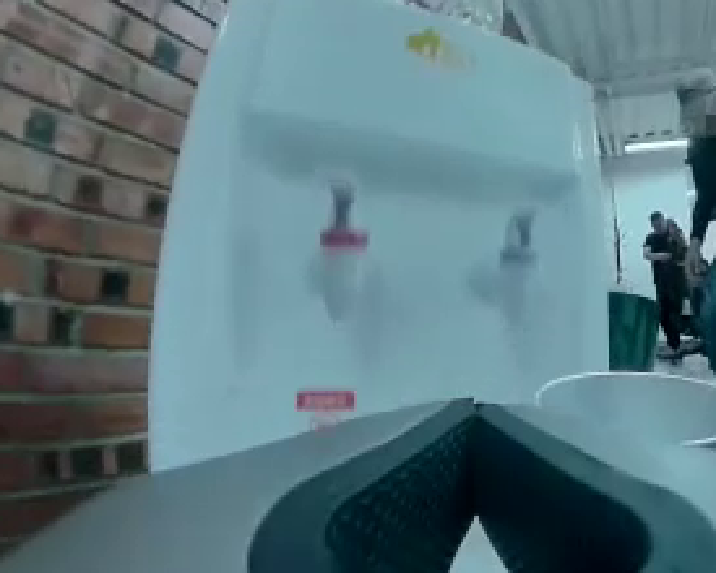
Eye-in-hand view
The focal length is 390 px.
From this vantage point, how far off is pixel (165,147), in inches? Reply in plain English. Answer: Looking through the camera, pixel (165,147) is about 23 inches away.
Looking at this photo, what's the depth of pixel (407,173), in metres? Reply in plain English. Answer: In camera coordinates, pixel (407,173) has a depth of 0.25 metres.
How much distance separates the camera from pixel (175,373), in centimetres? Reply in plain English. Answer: Measured from the camera, pixel (175,373) is 21 centimetres away.
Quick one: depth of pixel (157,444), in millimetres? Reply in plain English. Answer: The range from the camera to pixel (157,444) is 202 millimetres.
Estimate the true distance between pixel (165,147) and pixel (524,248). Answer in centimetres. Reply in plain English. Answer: As the crow flies, pixel (165,147) to pixel (524,248) is 58 centimetres.
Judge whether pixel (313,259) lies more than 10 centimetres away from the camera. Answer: Yes.
